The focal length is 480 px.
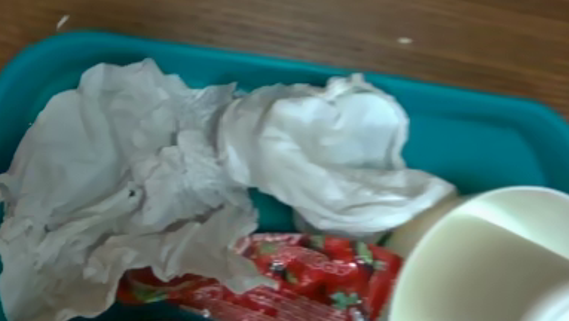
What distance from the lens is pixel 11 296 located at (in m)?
0.205

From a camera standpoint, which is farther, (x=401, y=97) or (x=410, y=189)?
(x=401, y=97)

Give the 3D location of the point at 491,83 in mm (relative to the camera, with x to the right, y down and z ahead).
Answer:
(109, -40, 277)

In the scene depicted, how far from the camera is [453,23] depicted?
0.881 feet

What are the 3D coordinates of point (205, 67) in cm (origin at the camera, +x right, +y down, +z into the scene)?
(-3.7, -4.3, 22.7)

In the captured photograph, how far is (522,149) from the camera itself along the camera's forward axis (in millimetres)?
278

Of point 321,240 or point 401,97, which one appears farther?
point 401,97

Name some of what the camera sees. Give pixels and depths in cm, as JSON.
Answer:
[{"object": "red wrapper", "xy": [299, 275], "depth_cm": 22.2}, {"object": "crumpled white napkin", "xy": [141, 179], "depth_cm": 20.6}]

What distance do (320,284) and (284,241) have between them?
0.026 m

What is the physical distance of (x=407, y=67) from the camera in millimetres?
264

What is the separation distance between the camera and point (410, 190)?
0.219m

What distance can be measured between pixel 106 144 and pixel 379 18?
15.0 cm

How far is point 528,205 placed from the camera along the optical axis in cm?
22.8

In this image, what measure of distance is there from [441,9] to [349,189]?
0.119 m

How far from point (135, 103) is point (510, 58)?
198mm

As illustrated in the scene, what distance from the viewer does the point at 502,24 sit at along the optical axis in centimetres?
27.6

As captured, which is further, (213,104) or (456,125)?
(456,125)

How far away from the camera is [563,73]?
28.7 centimetres
